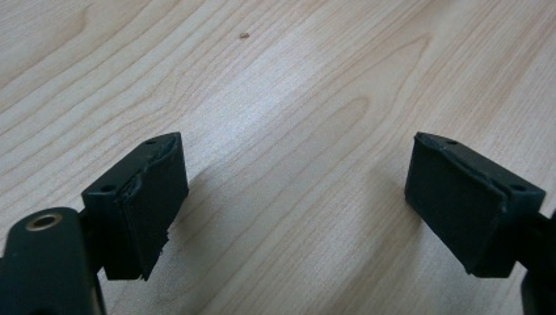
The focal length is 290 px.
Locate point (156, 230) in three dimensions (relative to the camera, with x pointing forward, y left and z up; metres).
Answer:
(0.069, 0.029, -0.018)

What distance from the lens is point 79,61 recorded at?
12.6cm

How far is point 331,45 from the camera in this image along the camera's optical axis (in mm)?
131

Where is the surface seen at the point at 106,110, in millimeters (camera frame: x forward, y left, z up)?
(115, 70, 19)

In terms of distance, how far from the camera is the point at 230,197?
0.101 meters

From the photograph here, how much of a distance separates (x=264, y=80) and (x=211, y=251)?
7.2 cm

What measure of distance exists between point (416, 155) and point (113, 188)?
0.254 ft

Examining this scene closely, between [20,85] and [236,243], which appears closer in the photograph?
[236,243]

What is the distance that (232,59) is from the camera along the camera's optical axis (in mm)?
127

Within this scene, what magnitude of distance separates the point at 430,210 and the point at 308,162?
44 millimetres

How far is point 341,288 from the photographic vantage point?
0.292 ft

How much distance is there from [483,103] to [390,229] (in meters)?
0.071

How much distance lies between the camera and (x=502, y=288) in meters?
0.087

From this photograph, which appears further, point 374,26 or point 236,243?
point 374,26

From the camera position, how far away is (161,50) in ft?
0.421

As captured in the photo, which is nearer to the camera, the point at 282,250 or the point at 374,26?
the point at 282,250

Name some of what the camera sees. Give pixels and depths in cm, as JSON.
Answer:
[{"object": "bare wood grain", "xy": [289, 104], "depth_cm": 11.7}]

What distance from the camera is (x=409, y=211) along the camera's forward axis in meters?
0.099
